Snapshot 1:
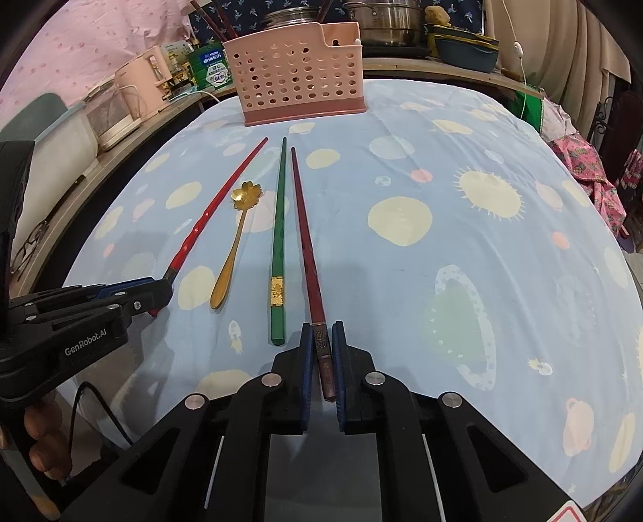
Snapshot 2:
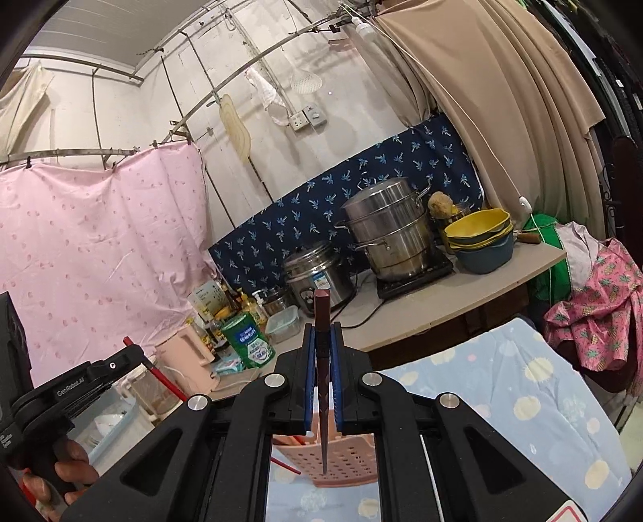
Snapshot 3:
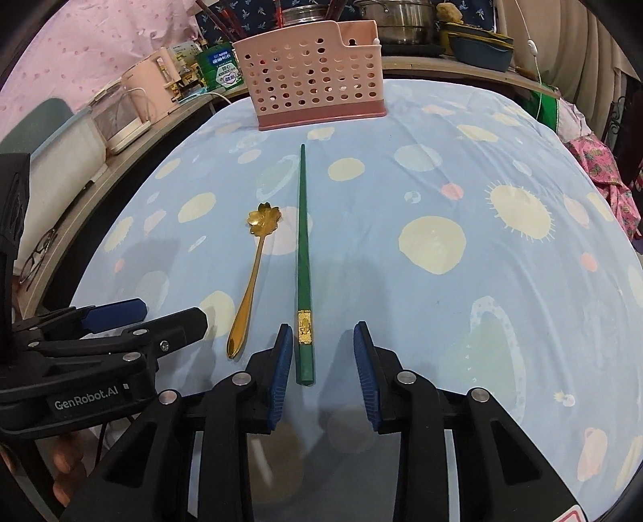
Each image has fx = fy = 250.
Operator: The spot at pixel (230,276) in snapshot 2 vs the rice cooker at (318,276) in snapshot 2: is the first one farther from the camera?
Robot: Yes
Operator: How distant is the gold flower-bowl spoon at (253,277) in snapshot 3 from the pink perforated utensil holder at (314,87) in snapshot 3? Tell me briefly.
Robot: Roughly 25.9 cm.
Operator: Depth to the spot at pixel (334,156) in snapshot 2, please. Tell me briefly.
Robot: Its depth is about 117.0 cm.
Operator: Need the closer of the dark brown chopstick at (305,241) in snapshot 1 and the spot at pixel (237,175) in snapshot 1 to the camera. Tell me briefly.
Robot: The dark brown chopstick at (305,241) in snapshot 1 is closest.
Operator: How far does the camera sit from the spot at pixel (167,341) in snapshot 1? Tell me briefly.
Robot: About 13.5 cm from the camera.
